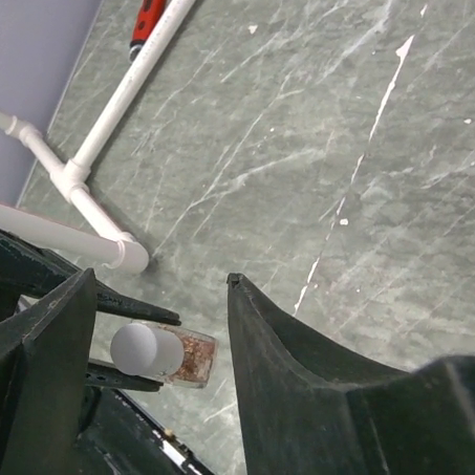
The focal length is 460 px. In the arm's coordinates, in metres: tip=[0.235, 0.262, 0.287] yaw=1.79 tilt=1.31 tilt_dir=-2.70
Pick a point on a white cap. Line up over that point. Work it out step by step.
White cap: pixel (139, 350)
Spot straight below the gripper: (400, 344)
Error right in the image ≈ -0.016 m
Error up in the image ≈ -0.022 m
Image right, in the arm's axes = (cos(yaw), sin(yaw)) = (cos(1.79), sin(1.79)) = (-0.217, 0.976)
Image up, in the arm's axes = (-sin(yaw), cos(yaw)) = (-0.976, -0.217)
Move = error right · image right + error up · image up = -0.016 · (-0.217, 0.976) + (-0.022) · (-0.976, -0.217) = (0.025, -0.011) m
Target = tip + move = (0.235, 0.262) + (0.025, -0.011) = (0.260, 0.251) m
Length of the move = √(0.025² + (-0.011)²) = 0.027 m
Lined up to begin with (within 0.02 m)? 0.027 ≥ 0.02, so no
